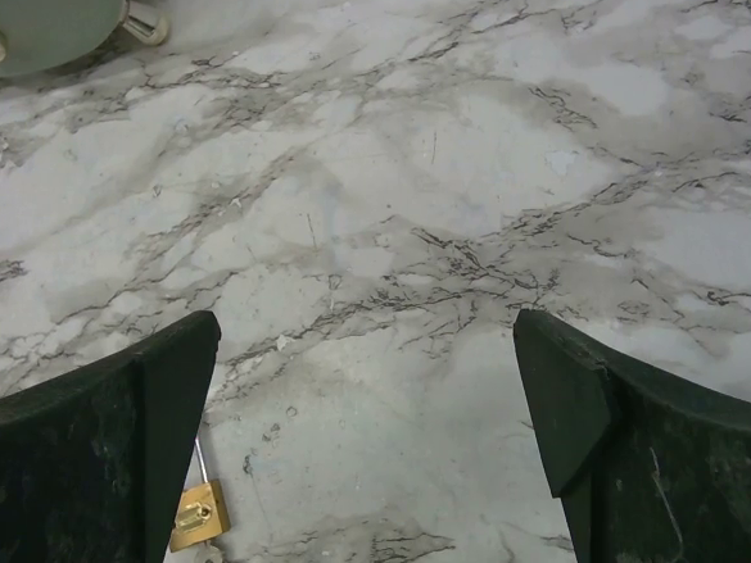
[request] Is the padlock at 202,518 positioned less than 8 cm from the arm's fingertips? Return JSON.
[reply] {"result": false}
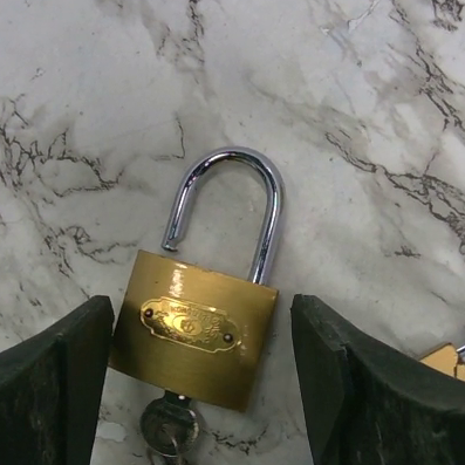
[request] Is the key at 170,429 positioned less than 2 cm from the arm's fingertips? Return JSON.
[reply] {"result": false}
